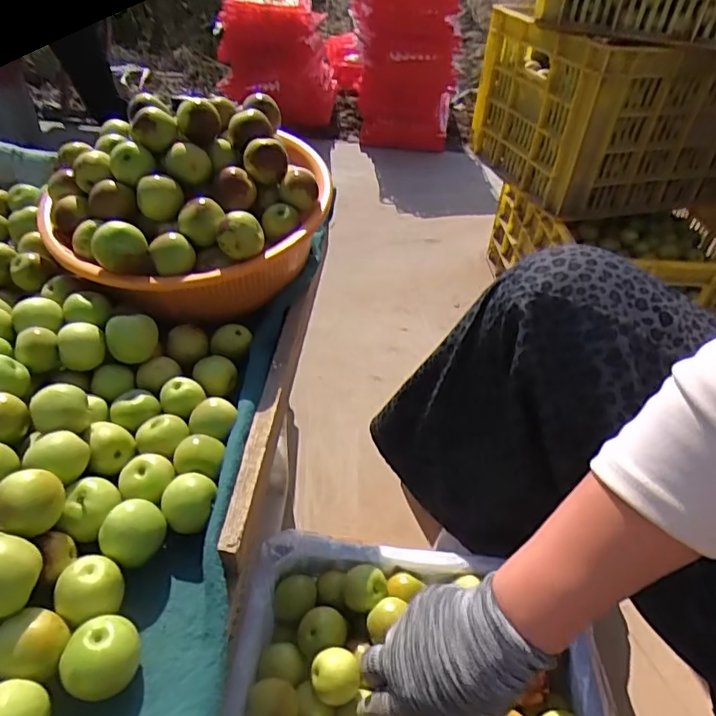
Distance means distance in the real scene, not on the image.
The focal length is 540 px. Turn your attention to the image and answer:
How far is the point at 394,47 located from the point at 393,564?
1919 mm

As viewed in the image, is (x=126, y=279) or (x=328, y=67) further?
(x=328, y=67)

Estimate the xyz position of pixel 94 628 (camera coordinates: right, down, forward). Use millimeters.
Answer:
(-136, 139, 280)

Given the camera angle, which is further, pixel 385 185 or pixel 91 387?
pixel 385 185

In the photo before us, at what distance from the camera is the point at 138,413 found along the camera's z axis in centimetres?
40.0

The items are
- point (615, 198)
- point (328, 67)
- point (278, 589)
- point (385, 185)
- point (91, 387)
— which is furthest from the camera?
point (328, 67)

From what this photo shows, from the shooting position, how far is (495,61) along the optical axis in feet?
3.592

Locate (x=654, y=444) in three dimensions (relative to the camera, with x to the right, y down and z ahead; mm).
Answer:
(166, 48, 304)

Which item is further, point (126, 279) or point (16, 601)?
point (126, 279)

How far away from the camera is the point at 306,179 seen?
19.20 inches

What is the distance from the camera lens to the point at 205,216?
446mm

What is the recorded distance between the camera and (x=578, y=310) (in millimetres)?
388

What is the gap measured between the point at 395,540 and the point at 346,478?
0.409 feet

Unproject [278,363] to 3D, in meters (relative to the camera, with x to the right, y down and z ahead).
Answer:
(-0.068, 0.005, 0.464)

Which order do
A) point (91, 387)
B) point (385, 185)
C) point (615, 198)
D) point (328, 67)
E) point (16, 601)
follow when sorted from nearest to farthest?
point (16, 601) < point (91, 387) < point (615, 198) < point (385, 185) < point (328, 67)

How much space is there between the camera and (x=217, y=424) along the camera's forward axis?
0.396 metres

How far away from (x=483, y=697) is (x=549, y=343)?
0.762 feet

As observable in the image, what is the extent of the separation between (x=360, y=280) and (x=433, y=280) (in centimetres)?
18.7

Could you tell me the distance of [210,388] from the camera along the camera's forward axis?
1.422 ft

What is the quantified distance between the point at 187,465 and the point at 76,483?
6.7 centimetres

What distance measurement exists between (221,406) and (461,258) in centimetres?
120.4

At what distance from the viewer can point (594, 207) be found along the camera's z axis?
38.92 inches

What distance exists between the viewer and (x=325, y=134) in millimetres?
2228
